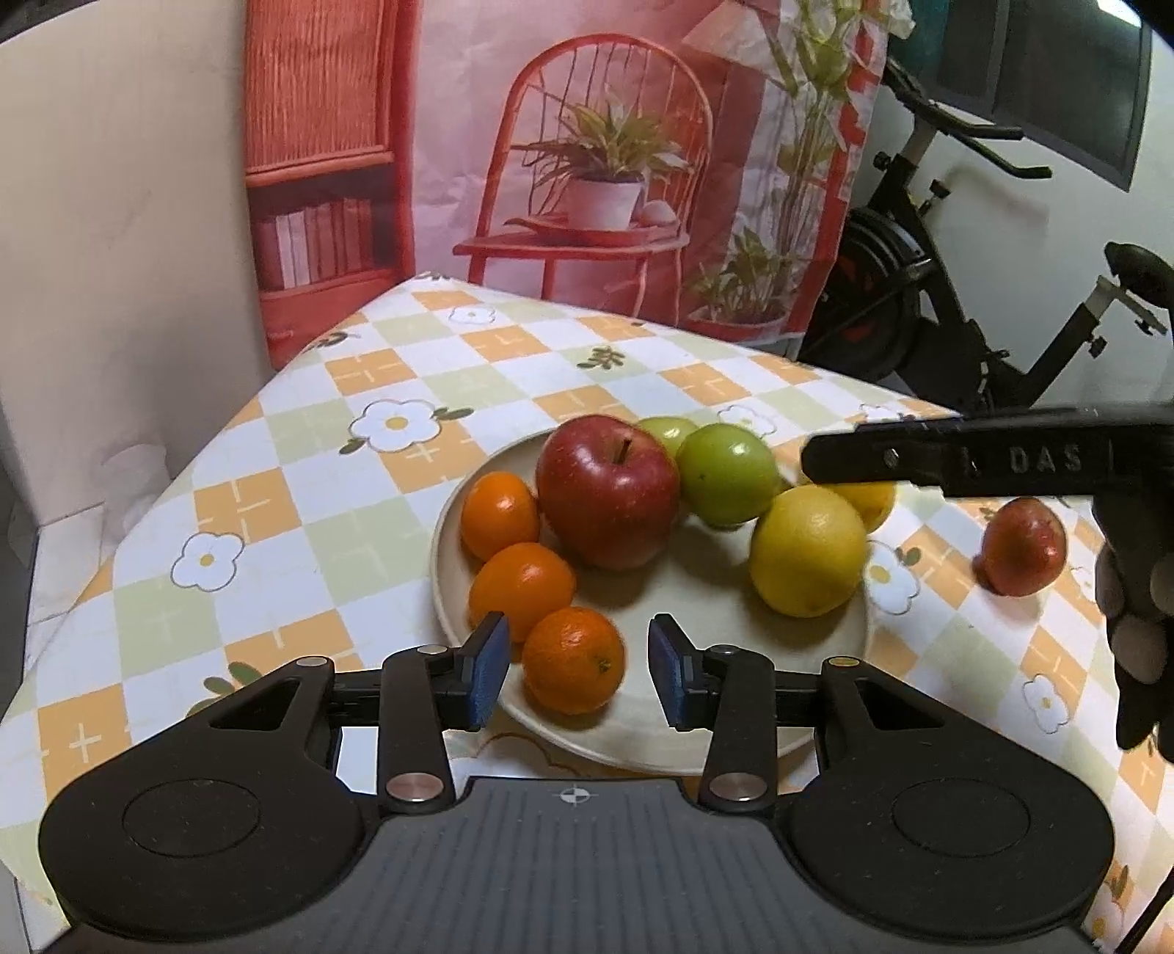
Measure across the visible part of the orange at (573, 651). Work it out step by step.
Physical size ≈ 3.9 cm
Endpoints: (573, 606), (573, 717)
Size in pixels = 717 − 606 = 111 px
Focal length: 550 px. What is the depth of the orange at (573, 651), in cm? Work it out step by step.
Distance from the camera = focal length × physical size ÷ size in pixels = 550 × 3.9 ÷ 111 = 19.3 cm
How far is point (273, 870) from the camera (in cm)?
4.0
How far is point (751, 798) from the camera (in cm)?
5.6
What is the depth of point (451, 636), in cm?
18.7
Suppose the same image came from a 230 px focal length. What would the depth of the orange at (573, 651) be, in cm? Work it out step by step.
Distance from the camera = focal length × physical size ÷ size in pixels = 230 × 3.9 ÷ 111 = 8.1 cm
